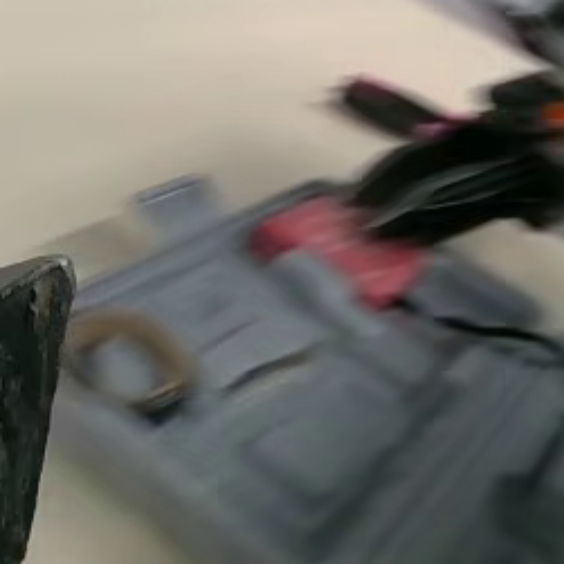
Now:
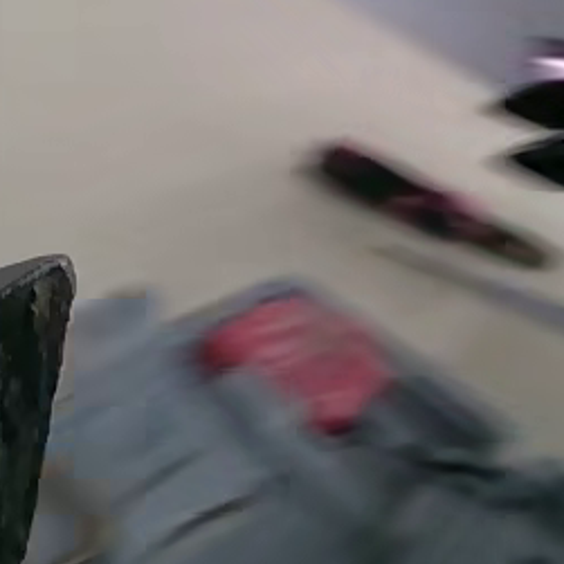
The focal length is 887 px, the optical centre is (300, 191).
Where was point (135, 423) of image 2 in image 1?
[204, 291]
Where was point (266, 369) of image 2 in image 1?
[317, 252]
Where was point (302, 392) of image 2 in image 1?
[350, 273]
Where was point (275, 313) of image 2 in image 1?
[320, 209]
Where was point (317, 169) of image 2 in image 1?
[339, 102]
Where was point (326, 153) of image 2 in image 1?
[346, 89]
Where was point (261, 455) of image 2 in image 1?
[319, 320]
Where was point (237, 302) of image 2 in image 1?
[283, 200]
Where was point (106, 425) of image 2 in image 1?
[178, 292]
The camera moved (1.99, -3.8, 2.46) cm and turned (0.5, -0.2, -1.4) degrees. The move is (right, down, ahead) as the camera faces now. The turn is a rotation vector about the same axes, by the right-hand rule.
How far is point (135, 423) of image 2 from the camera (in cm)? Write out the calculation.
Same point in image 1: (204, 291)
Lens distortion: small
Without the rotation = (204, 291) rotated by (-0.5, 0.2, 1.4) degrees = (205, 296)
Shift in y = 296 - 423 = -127 px
Pixels from centre = 296 - 191 = 105 px
Depth = (focal length × move down - pixels from centre × move ahead) / shift = (887 × (-3.8) - 105 × 2.46) / (-127) = (-3370.6 - 258.3) / (-127) = -3628.9 / (-127) = 28.6 cm
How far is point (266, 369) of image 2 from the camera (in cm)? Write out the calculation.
Same point in image 1: (317, 252)
Lens distortion: small
Without the rotation = (317, 252) rotated by (-0.5, 0.2, 1.4) degrees = (319, 260)
Shift in y = 260 - 369 = -109 px
Pixels from centre = 260 - 191 = 69 px
Depth = (focal length × move down - pixels from centre × move ahead) / shift = (887 × (-3.8) - 69 × 2.46) / (-109) = (-3370.6 - 169.74) / (-109) = -3540.34 / (-109) = 32.5 cm
